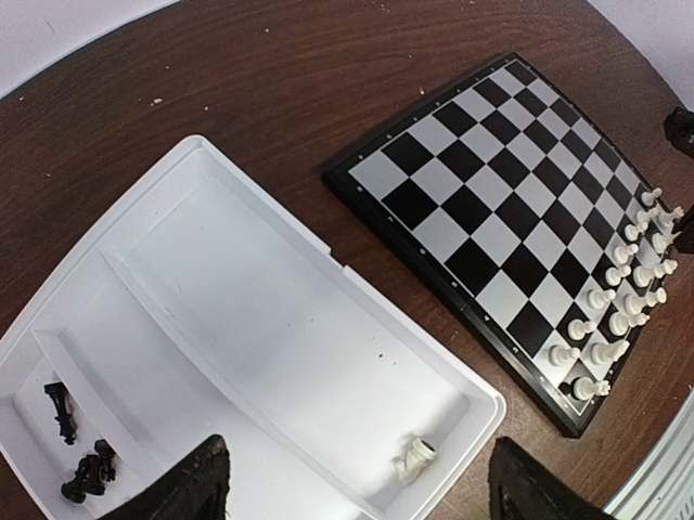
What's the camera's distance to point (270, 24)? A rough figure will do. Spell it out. Thirty-three centimetres.
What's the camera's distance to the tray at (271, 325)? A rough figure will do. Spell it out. Twenty-four centimetres.
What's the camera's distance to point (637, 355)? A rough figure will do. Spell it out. Twenty-six centimetres.
